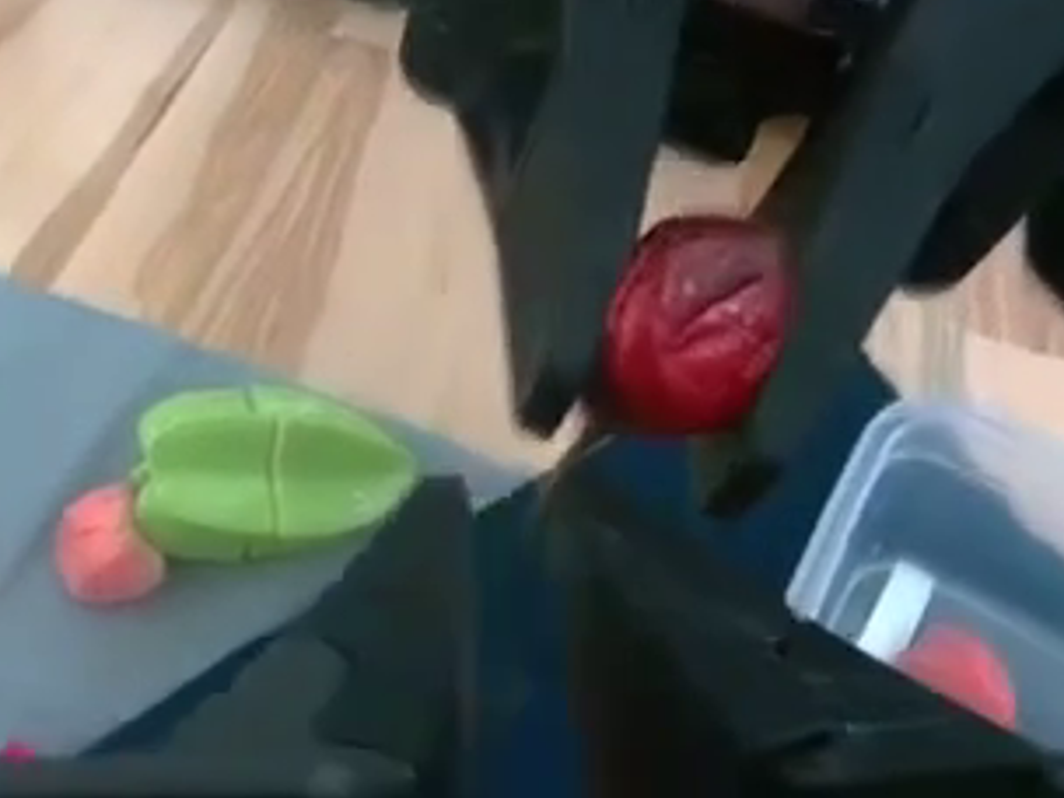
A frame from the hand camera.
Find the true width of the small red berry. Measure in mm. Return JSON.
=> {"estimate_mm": 16}
